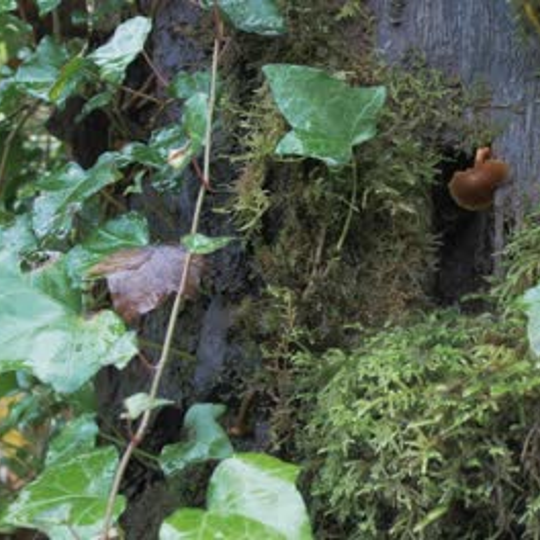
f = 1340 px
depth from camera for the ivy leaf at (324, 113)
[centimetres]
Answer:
roughly 56.0 cm
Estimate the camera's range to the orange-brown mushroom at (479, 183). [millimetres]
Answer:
roughly 583 mm
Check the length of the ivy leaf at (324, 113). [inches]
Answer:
roughly 2.1 in
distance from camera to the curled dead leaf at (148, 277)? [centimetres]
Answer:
roughly 54.8 cm
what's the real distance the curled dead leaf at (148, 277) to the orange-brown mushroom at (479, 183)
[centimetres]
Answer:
roughly 14.7 cm
